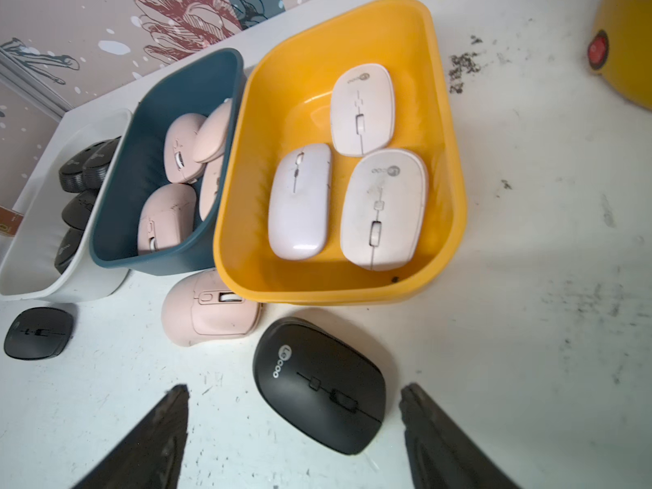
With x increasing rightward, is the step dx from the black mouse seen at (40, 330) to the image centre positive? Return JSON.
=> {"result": "yes"}
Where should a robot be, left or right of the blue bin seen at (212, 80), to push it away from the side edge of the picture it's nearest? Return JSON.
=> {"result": "left"}
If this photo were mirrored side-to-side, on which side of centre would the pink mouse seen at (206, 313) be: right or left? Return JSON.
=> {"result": "right"}
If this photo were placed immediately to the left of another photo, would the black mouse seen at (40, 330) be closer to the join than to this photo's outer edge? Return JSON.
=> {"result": "no"}
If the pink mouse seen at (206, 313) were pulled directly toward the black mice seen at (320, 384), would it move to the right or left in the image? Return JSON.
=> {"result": "right"}
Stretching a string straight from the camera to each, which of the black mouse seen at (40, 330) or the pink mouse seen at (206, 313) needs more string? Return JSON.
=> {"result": "the black mouse"}
